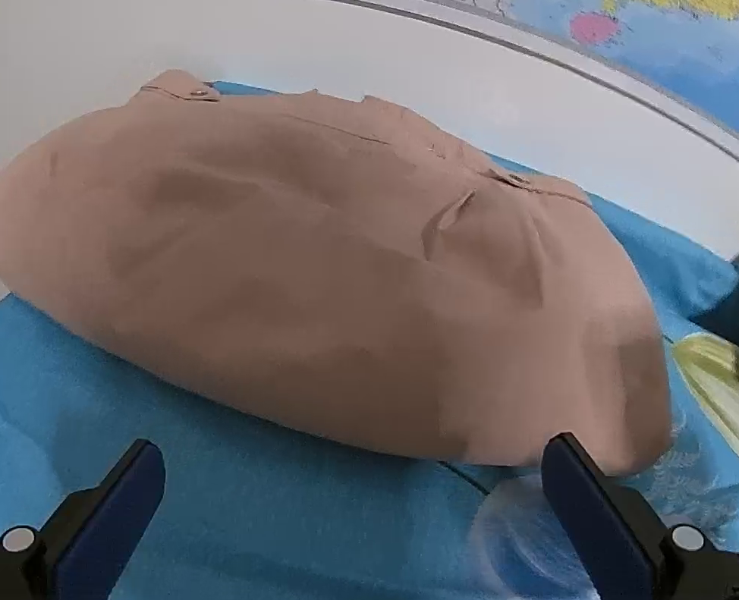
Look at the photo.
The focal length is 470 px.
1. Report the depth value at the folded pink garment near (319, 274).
7.7in
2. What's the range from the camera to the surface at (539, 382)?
7.4in
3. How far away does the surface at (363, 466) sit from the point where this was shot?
7.4in
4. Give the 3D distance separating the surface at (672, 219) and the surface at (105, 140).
17.5in
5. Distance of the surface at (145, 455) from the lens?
3.7in
